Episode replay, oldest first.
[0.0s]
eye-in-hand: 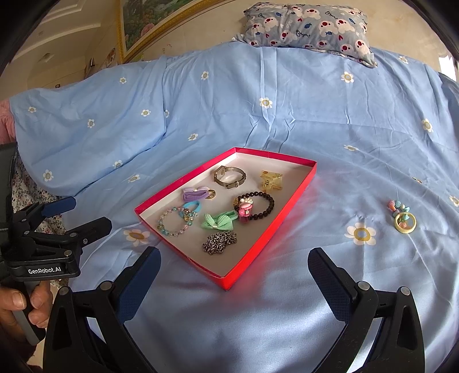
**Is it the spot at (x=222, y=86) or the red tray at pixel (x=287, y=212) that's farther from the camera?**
spot at (x=222, y=86)

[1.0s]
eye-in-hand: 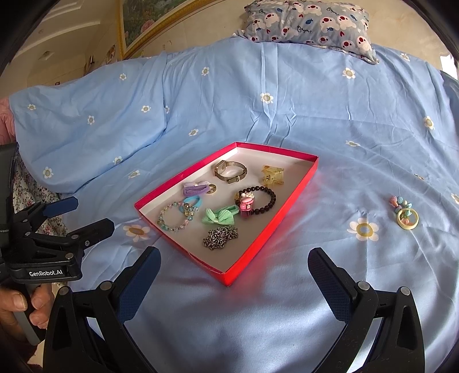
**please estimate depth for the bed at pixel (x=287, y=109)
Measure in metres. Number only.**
0.524

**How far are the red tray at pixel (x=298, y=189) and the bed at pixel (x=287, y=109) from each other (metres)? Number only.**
0.404

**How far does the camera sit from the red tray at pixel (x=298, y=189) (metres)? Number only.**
0.249

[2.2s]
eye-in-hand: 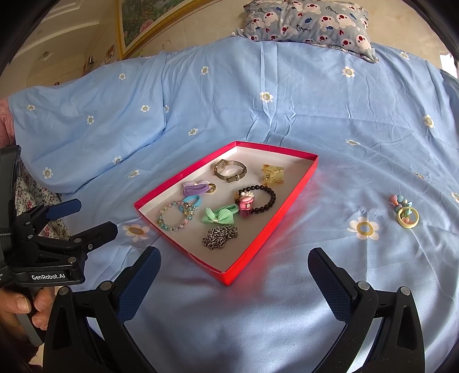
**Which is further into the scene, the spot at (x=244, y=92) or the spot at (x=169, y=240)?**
spot at (x=244, y=92)

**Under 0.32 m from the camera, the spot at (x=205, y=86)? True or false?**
false

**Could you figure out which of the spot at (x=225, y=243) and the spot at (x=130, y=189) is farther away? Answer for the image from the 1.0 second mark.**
spot at (x=130, y=189)

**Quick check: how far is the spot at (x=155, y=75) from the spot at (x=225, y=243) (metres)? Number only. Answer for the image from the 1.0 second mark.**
1.014

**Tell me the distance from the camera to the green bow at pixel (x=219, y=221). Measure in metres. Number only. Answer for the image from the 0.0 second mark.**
0.236

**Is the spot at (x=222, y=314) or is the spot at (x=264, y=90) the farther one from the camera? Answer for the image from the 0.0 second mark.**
spot at (x=264, y=90)

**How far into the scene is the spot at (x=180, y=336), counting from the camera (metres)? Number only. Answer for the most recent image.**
0.114

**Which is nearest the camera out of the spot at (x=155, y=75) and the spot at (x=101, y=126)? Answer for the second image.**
spot at (x=101, y=126)

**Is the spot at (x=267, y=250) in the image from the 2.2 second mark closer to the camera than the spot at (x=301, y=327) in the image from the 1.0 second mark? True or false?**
false

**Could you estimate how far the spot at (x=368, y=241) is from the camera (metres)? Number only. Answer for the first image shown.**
0.171

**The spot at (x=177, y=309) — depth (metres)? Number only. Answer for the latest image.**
0.137

